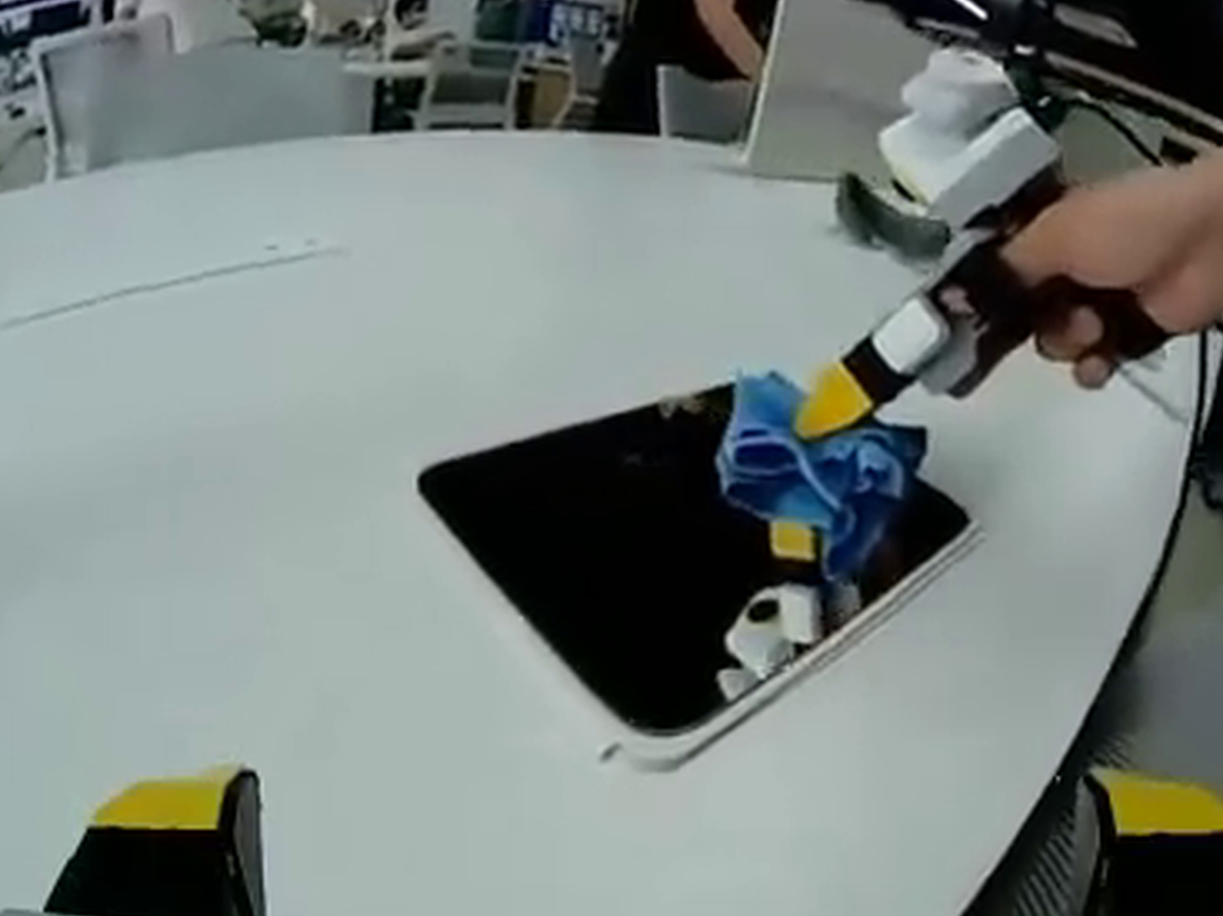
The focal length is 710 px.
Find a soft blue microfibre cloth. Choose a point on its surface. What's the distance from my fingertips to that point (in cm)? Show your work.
Where the fingertips would meet: pixel (643, 773), depth ≈ 12.4 cm
Soft blue microfibre cloth: pixel (841, 484), depth ≈ 32.1 cm
Ahead = object depth - fingertip depth = 32.1 - 12.4 = 19.7 cm
Right of the fingertips ≈ 8.8 cm
Down from the fingertips ≈ -5.8 cm
Distance = √(ahead² + right² + down²) = √(19.7² + 8.8² + (-5.8)²) = 22.3 cm
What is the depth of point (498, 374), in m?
0.417
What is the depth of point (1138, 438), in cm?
54.2
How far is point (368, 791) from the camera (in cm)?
18.9
